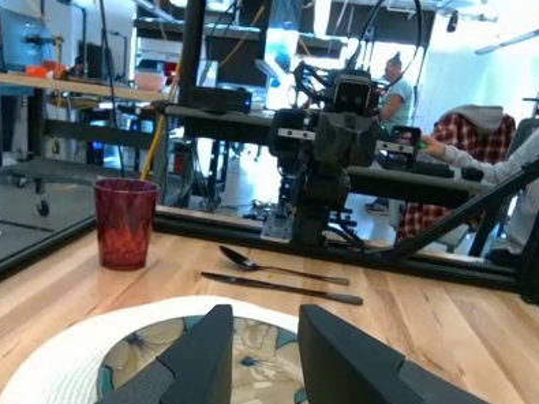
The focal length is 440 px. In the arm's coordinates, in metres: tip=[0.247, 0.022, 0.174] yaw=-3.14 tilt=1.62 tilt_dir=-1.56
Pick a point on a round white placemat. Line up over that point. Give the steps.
Round white placemat: at (52, 385)
Where the gripper would land: below the image
Offset right in the image: about -0.141 m
Offset up in the image: about 0.217 m
Image right, in the arm's axes = (cos(yaw), sin(yaw)) = (cos(-3.14), sin(-3.14)) = (-1.000, -0.002)
Image up, in the arm's axes = (-sin(yaw), cos(yaw)) = (0.002, -1.000)
Move = offset right * image right + offset up * image up = -0.141 * (-1.000, -0.002) + 0.217 * (0.002, -1.000) = (0.141, -0.217) m
Target = tip + move = (0.247, 0.022) + (0.141, -0.217) = (0.388, -0.195) m
Distance to move = sqrt(0.141^2 + (-0.217)^2) = 0.259 m
Already lined up (within 0.02 m)? 0.259 >= 0.02, so no
